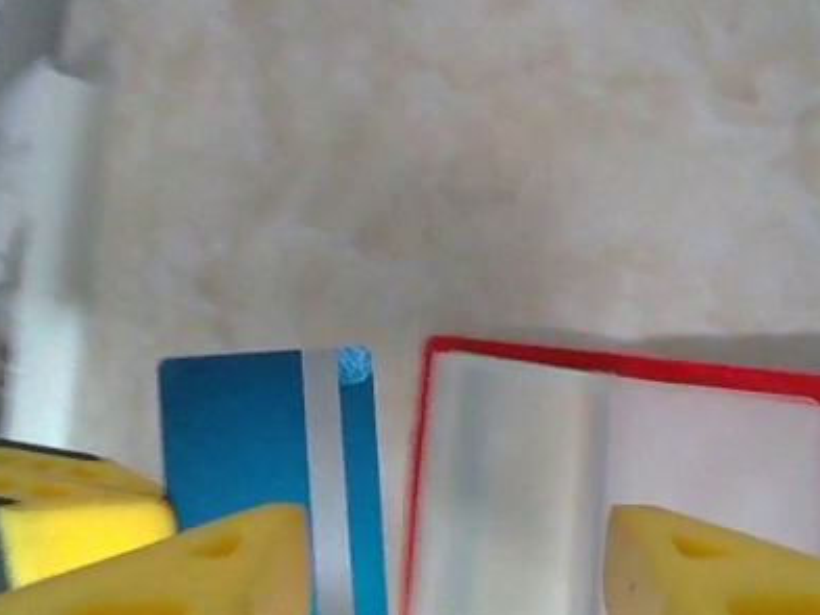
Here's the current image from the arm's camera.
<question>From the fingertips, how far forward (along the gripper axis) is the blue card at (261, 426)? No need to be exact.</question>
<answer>0.09 metres</answer>
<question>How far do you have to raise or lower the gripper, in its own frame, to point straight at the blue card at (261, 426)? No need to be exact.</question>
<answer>Down: 0.06 metres</answer>
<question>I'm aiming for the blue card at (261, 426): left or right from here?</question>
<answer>Left</answer>
